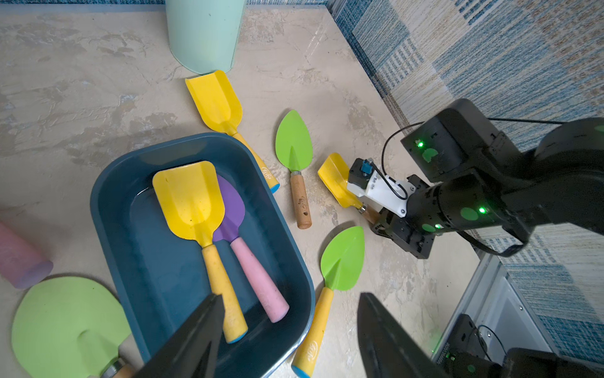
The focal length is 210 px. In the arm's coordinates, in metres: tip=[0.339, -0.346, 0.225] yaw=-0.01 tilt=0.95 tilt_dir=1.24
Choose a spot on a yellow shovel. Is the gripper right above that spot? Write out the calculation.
Yellow shovel: at (187, 191)
Spot straight below the gripper: (229, 290)
Offset right in the picture ≈ -0.063 m
Offset up in the picture ≈ 0.105 m
Picture right, in the arm's axes = (cos(yaw), sin(yaw)) = (cos(-0.01), sin(-0.01)) = (1.000, -0.010)
Picture up, in the arm's axes = (-sin(yaw), cos(yaw)) = (0.010, 1.000)
Move = offset right · picture right + offset up · picture up = -0.063 · (1.000, -0.010) + 0.105 · (0.010, 1.000) = (-0.062, 0.106) m
New position = tip + move = (0.339, -0.346) + (-0.062, 0.106) = (0.277, -0.240) m
Length of the move = √((-0.062)² + 0.106²) = 0.123 m
Lined up (within 0.02 m)? 0.123 ≥ 0.02, so no
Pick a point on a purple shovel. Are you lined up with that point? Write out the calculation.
Purple shovel: at (273, 302)
Spot straight below the gripper: (229, 290)
Offset right in the picture ≈ 0.048 m
Offset up in the picture ≈ -0.012 m
Picture right, in the arm's axes = (cos(yaw), sin(yaw)) = (cos(-0.01), sin(-0.01)) = (1.000, -0.010)
Picture up, in the arm's axes = (-sin(yaw), cos(yaw)) = (0.010, 1.000)
Move = offset right · picture right + offset up · picture up = 0.048 · (1.000, -0.010) + (-0.012) · (0.010, 1.000) = (0.048, -0.012) m
New position = tip + move = (0.339, -0.346) + (0.048, -0.012) = (0.387, -0.358) m
Length of the move = √(0.048² + (-0.012)²) = 0.049 m
Lined up (within 0.02 m)? 0.049 ≥ 0.02, so no
